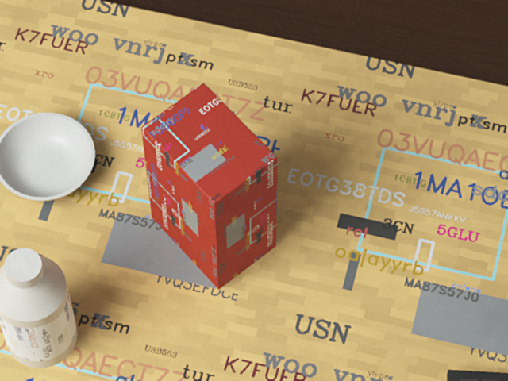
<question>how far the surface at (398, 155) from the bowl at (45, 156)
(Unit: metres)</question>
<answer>0.32 metres</answer>
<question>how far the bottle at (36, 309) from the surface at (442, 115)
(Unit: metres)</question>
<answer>0.44 metres</answer>
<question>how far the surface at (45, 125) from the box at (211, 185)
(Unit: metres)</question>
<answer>0.26 metres</answer>
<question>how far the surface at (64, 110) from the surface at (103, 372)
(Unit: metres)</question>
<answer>0.27 metres</answer>
